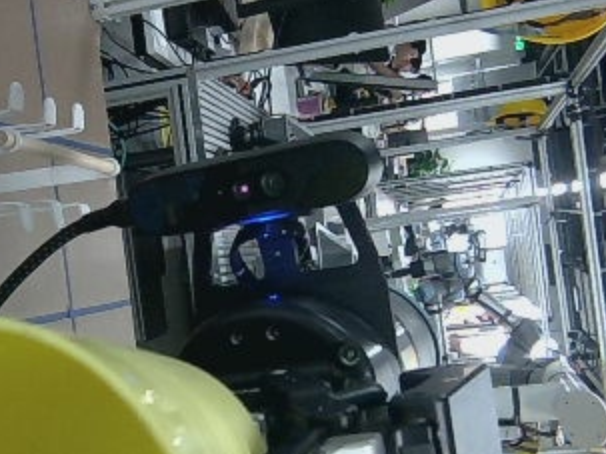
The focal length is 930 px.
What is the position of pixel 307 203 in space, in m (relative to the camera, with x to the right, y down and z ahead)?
(0.001, -0.008, 0.309)

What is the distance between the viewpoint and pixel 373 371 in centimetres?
27.6

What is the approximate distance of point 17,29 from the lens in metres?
1.170

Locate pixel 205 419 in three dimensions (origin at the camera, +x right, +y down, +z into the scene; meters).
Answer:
(-0.018, 0.035, 0.168)

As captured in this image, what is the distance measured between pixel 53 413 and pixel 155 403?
5.5 cm

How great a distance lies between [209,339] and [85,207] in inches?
40.31

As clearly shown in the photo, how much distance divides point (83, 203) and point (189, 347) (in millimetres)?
1062

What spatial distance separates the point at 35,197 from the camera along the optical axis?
1162 mm

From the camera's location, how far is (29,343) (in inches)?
6.96

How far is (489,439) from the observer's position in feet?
0.828

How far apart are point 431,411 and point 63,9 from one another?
48.51 inches

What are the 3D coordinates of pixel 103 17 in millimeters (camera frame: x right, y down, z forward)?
(-315, -332, 1457)

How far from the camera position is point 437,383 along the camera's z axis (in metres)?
0.254

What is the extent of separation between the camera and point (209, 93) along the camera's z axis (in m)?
2.224

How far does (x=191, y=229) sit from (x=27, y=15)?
38.78 inches

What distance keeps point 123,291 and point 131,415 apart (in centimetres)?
125.6

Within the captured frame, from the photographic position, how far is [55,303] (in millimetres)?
1168

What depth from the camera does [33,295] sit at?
111.3 centimetres
